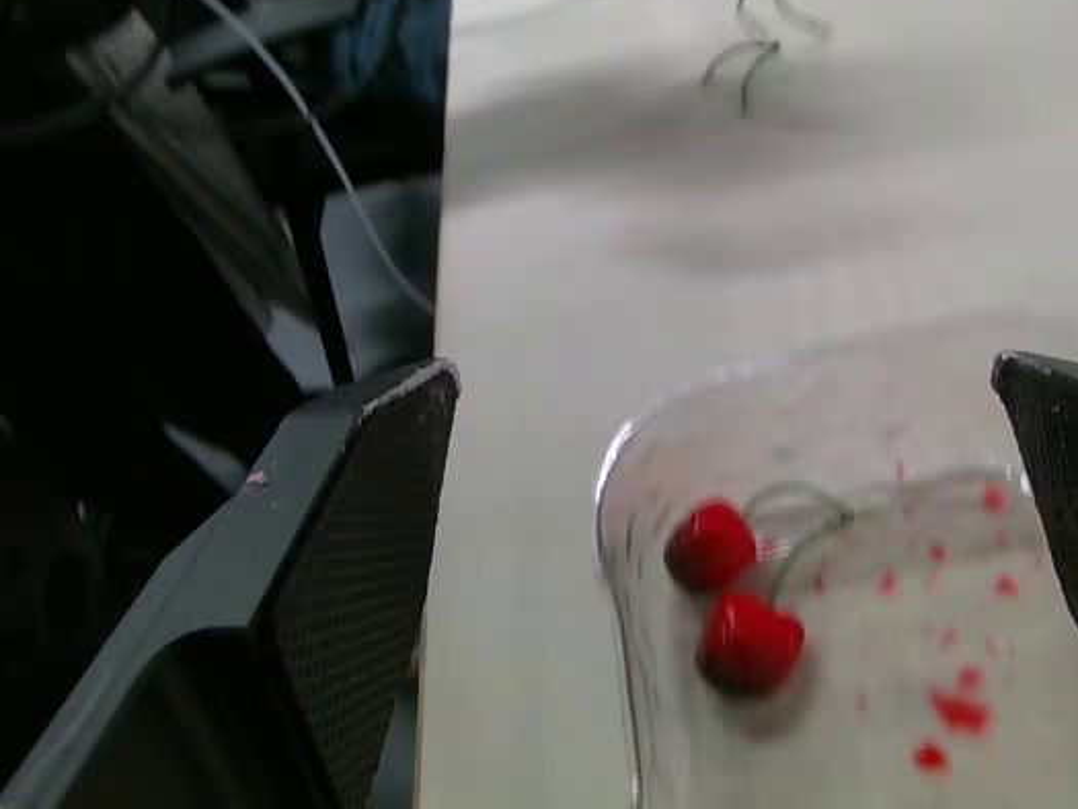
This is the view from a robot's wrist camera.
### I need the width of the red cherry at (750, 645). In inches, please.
1.1 in

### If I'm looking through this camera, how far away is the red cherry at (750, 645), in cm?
23.7 cm

